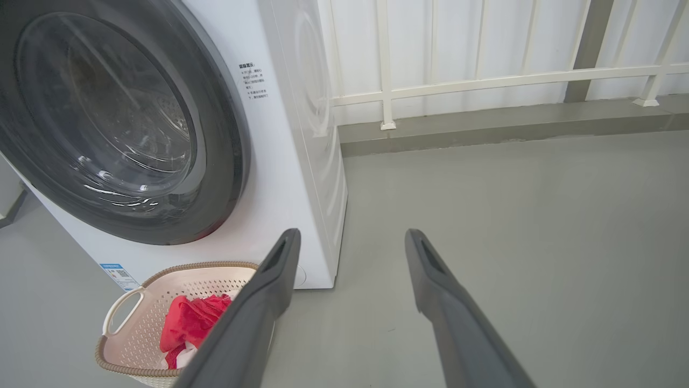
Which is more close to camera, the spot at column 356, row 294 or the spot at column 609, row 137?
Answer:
Closer: the spot at column 356, row 294
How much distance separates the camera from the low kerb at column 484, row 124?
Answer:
The depth is 117.7 cm.
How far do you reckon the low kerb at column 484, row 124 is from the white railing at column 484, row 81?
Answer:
They're about 19.8 cm apart.
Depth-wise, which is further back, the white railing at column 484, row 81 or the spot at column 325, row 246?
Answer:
The white railing at column 484, row 81 is farther.
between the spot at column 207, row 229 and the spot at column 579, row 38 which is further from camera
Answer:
The farther one is the spot at column 579, row 38.
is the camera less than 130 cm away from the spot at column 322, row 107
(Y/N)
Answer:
Y
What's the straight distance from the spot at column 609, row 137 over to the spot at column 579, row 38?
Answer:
It's about 46.5 cm.
